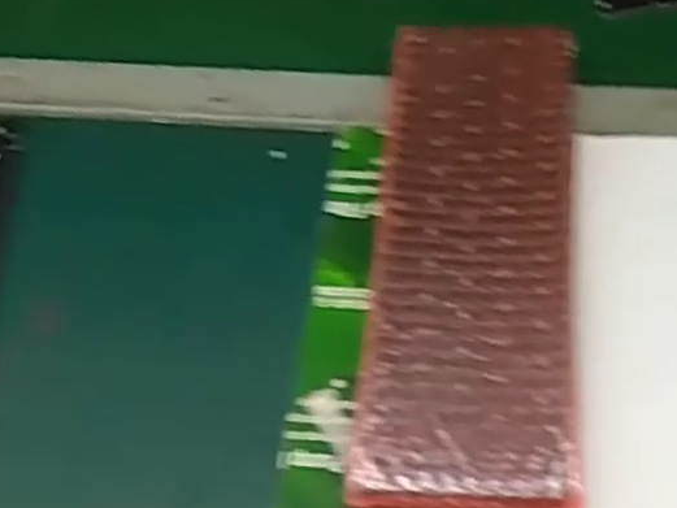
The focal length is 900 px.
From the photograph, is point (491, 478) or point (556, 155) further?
point (556, 155)

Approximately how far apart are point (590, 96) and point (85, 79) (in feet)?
1.020

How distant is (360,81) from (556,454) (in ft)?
0.879

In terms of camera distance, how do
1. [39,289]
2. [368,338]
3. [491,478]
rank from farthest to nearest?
[39,289] → [368,338] → [491,478]

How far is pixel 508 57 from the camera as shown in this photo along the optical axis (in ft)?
1.683

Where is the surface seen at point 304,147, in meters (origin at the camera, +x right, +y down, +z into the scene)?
(-0.019, -0.062, 0.535)

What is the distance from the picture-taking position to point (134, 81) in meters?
0.575

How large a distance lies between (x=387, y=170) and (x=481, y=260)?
77 millimetres

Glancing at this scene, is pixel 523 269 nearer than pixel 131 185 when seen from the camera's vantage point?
Yes

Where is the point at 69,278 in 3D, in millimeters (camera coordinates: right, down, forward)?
(-141, 14, 504)

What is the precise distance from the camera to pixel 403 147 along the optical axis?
0.495 meters

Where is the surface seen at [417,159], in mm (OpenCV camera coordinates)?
(43, -51, 485)

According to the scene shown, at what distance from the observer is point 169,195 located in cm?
52.6

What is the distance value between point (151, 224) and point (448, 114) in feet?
0.579

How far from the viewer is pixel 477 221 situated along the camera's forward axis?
1.509 ft

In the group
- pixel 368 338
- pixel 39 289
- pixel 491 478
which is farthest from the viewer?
pixel 39 289

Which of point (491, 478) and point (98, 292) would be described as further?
point (98, 292)

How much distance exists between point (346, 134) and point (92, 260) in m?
0.156

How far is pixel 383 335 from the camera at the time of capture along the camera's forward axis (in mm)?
431

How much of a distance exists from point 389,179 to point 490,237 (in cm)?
6.6

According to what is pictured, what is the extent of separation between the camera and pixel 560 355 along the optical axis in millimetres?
414

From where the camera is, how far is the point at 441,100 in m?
0.507

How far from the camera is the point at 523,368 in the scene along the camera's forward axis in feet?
1.354
